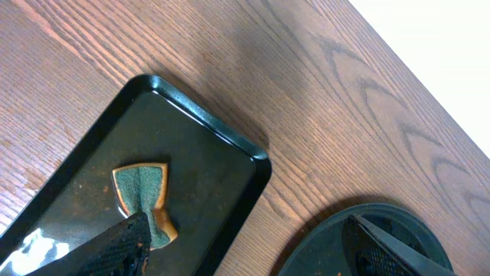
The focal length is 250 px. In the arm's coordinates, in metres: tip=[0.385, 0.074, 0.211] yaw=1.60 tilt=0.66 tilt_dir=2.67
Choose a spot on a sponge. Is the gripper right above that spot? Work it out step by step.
Sponge: at (138, 179)
Going straight down, the gripper lands at: (182, 184)
Offset right in the picture ≈ -0.047 m
Offset up in the picture ≈ 0.009 m
Picture right, in the arm's axes = (cos(yaw), sin(yaw)) = (cos(1.60), sin(1.60)) = (-0.029, 1.000)
Picture up, in the arm's axes = (-sin(yaw), cos(yaw)) = (-1.000, -0.029)
Move = offset right × picture right + offset up × picture up = -0.047 × (-0.029, 1.000) + 0.009 × (-1.000, -0.029) = (-0.008, -0.047) m
Target = tip + move = (0.385, 0.074) + (-0.008, -0.047) = (0.377, 0.027) m
Distance to move = √((-0.008)² + (-0.047)²) = 0.048 m
Lined up (within 0.02 m)? 0.048 ≥ 0.02, so no
